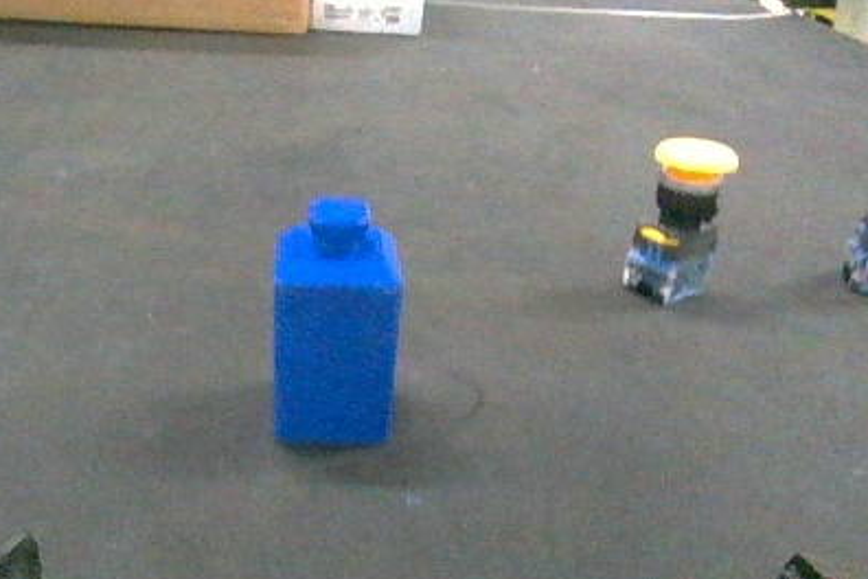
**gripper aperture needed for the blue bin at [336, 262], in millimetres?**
roughly 46mm

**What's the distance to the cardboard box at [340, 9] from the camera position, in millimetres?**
roughly 1142mm

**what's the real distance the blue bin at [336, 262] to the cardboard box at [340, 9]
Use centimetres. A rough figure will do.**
roughly 92cm

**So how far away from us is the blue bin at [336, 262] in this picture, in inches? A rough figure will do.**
roughly 13in

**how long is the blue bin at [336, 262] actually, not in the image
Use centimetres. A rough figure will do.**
roughly 10cm

